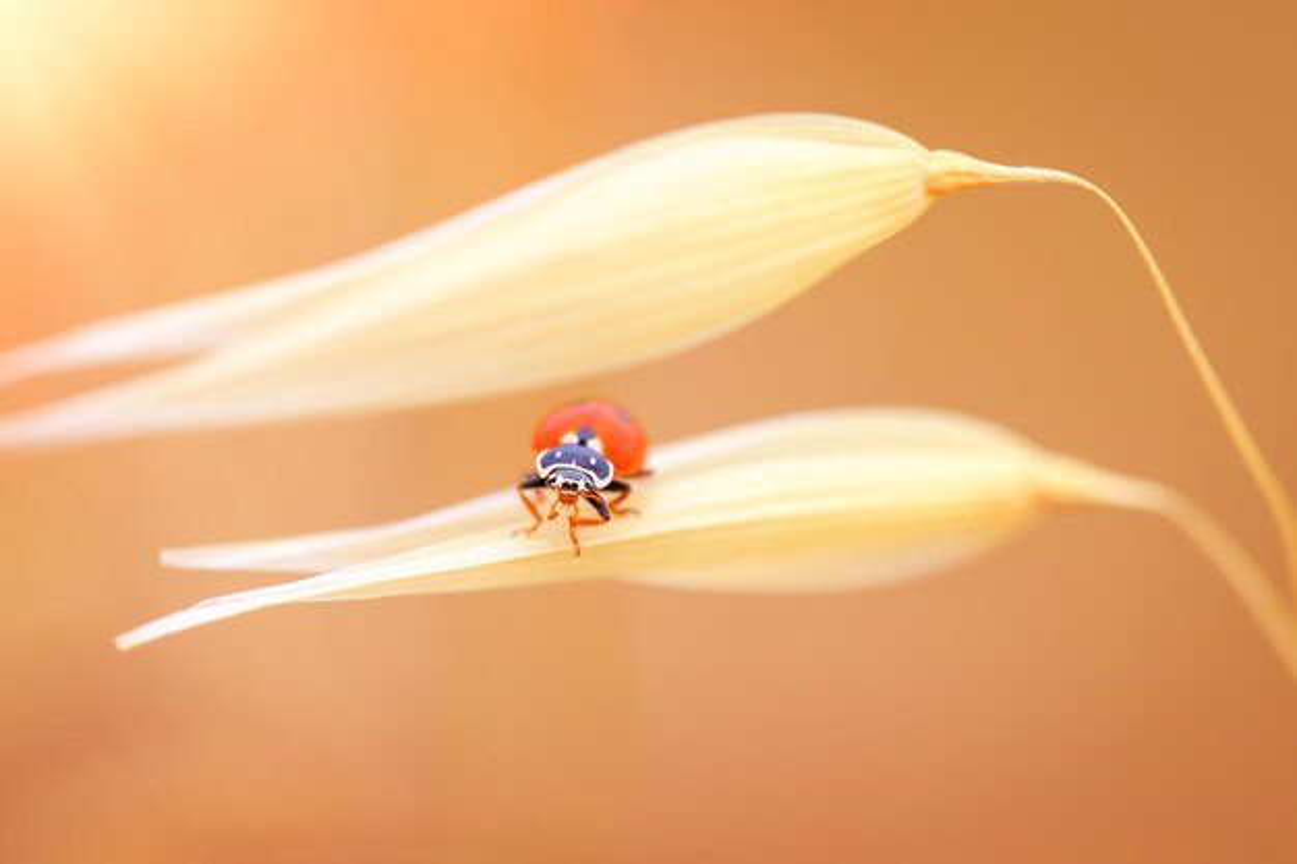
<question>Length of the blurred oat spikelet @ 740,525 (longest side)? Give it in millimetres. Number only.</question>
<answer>26</answer>
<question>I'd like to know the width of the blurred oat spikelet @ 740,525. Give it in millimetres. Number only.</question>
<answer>4</answer>
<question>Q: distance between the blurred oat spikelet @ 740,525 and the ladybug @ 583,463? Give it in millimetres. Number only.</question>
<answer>7</answer>
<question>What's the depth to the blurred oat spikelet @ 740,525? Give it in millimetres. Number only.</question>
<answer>48</answer>
